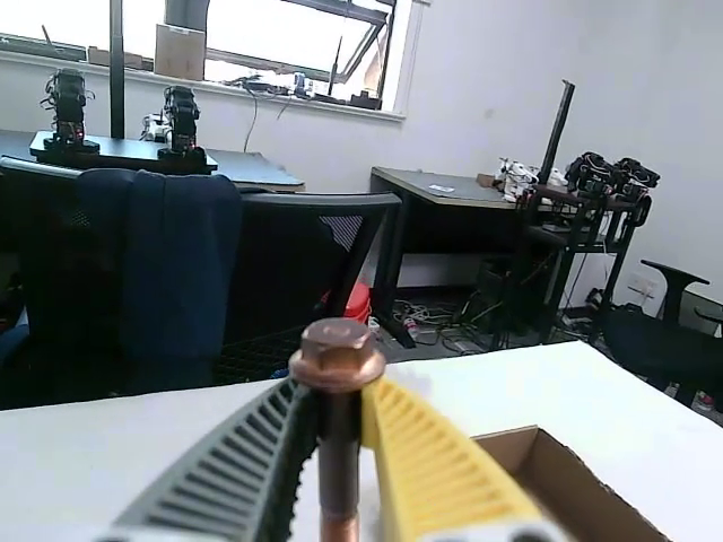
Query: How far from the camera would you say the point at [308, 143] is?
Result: 2.37 m
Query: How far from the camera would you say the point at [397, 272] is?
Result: 2.43 m
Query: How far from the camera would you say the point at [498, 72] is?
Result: 2.58 m
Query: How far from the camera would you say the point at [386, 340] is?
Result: 2.17 m
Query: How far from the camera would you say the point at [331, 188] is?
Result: 2.47 m
